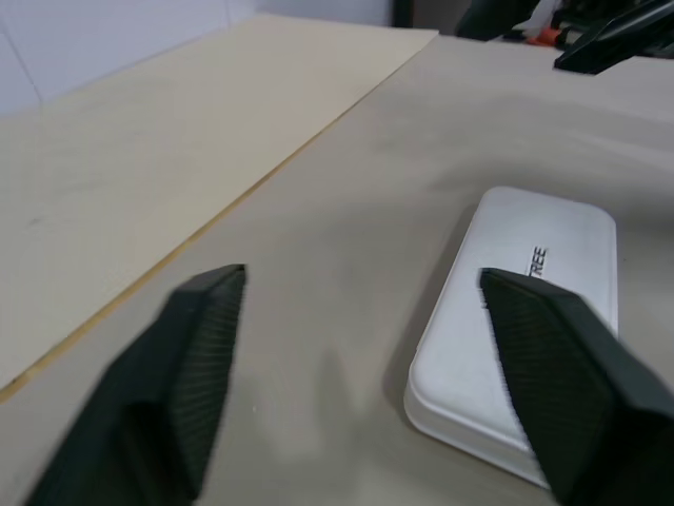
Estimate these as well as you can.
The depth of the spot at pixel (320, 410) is 20.4 cm.
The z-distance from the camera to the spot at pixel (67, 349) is 24.3 cm.
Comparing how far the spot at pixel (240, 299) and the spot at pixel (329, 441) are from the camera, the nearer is the spot at pixel (240, 299).
